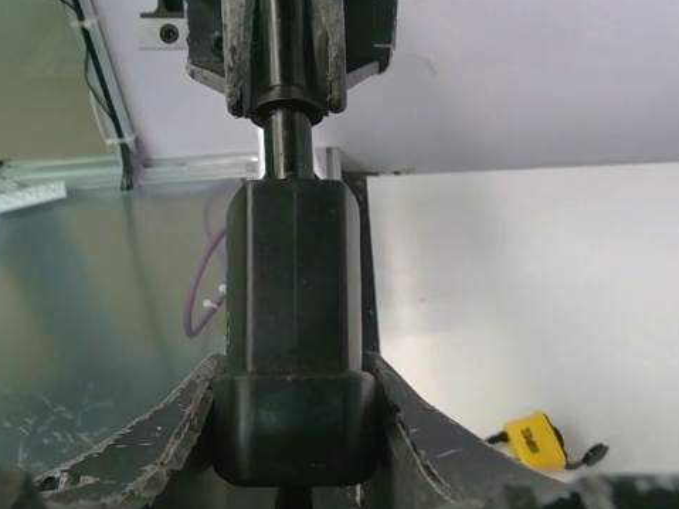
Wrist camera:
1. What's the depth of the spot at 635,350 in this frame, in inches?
approximately 23.6 in
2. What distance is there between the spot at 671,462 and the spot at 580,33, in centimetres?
approximately 52.2 cm
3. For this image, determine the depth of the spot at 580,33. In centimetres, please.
approximately 78.6 cm
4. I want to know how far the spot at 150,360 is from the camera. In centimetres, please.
approximately 60.8 cm
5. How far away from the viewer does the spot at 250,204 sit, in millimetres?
approximately 114 mm
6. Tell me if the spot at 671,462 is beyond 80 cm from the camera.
nope
